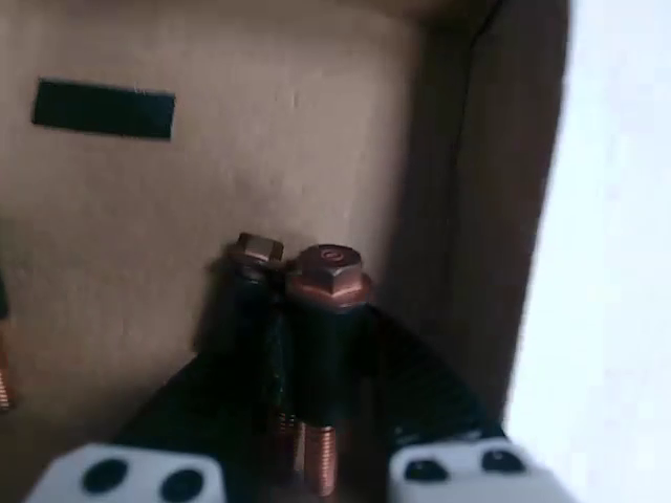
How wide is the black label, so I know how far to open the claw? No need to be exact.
Approx. 0.02 m.
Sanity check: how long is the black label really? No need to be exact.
Approx. 0.05 m.
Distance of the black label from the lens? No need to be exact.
Approx. 0.17 m.
